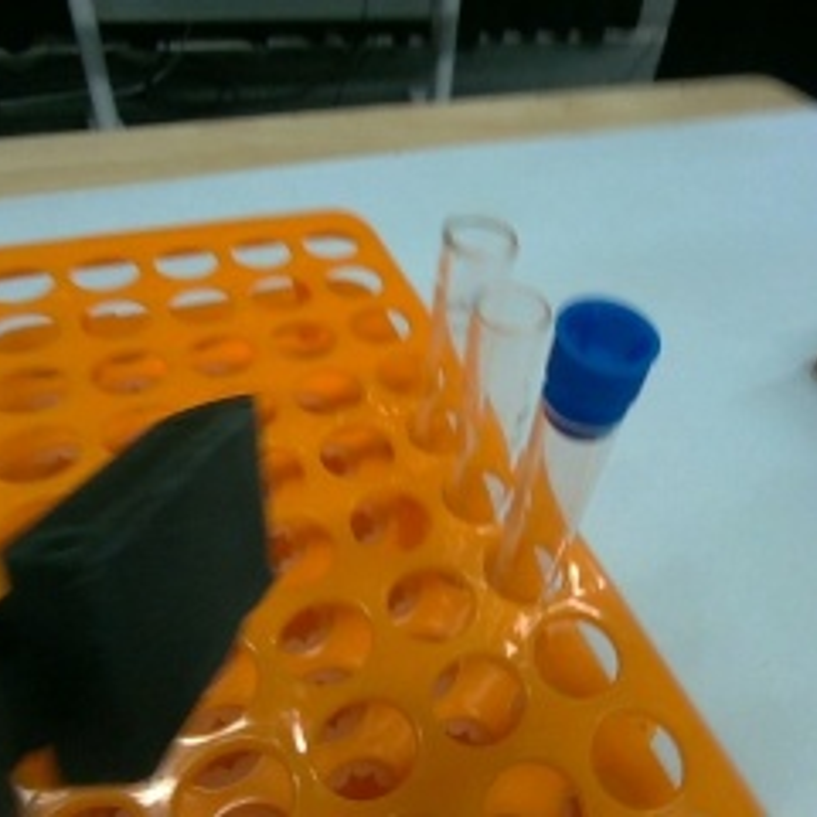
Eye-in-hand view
Question: Moving the blue cap at pixel (604, 335) toward the orange rack at pixel (420, 699): is that a move to the left or to the right in this view?
Answer: Left.

Question: From the orange rack at pixel (420, 699), is the blue cap at pixel (604, 335) down or up in the frame?
Answer: Up.

Question: Is the blue cap at pixel (604, 335) narrow enough to fit between fingers with a 1 inch opening?
Answer: Yes.

